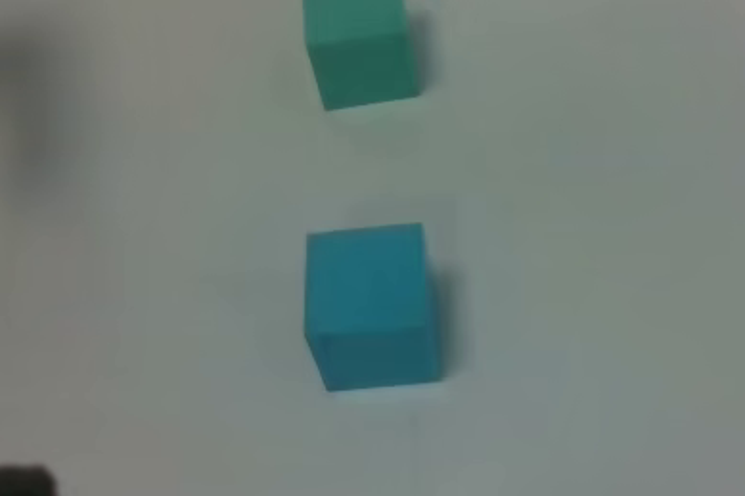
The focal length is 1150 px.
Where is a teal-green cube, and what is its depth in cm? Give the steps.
Pixel: (359, 37)
Edge pixels: (308, 43), (408, 27)
Apparent span = √((408 − 308)² + (43 − 27)²) = 101 px
Actual span ≈ 4.0 cm
Depth = focal length × actual span / apparent span = 1150 × 4.0 / 101 = 45.5 cm
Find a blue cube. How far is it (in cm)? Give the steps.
Pixel: (372, 309)
Edge pixels: (362, 230), (377, 385)
Apparent span = √((377 − 362)² + (385 − 230)²) = 156 px
Actual span ≈ 5.3 cm
Depth = focal length × actual span / apparent span = 1150 × 5.3 / 156 = 39.1 cm
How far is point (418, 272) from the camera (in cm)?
37.6
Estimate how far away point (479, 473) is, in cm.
37.3
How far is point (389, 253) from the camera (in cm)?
38.2
